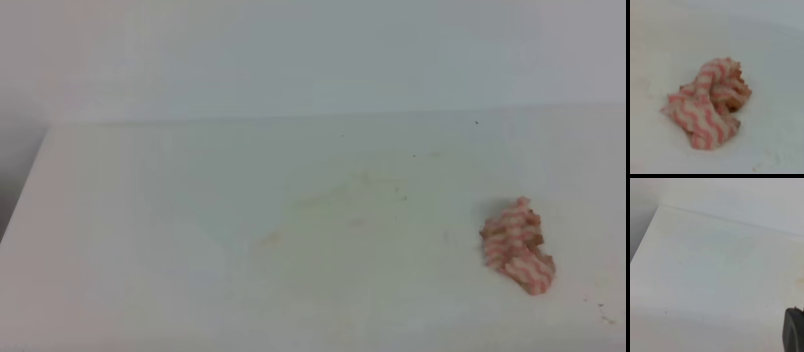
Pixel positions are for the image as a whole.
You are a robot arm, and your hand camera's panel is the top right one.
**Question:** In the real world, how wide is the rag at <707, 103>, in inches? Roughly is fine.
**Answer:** 3 in

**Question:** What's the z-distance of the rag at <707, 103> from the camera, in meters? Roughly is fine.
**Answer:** 0.38 m

